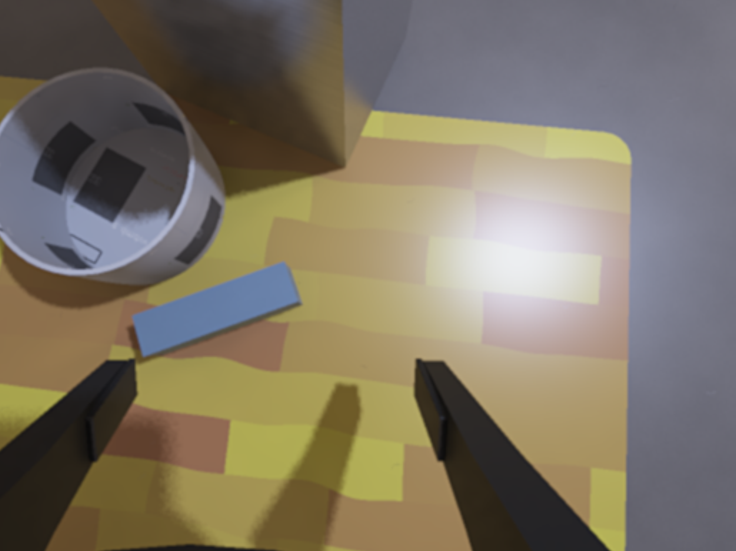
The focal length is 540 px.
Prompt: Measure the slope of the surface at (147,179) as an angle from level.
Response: roughly 0°

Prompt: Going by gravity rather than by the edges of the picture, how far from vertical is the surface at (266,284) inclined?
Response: roughly 90°

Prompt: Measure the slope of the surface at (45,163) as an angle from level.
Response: roughly 88°

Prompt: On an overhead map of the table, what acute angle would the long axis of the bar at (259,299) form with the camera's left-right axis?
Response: roughly 20°

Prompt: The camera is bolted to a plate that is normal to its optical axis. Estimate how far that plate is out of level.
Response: roughly 6°

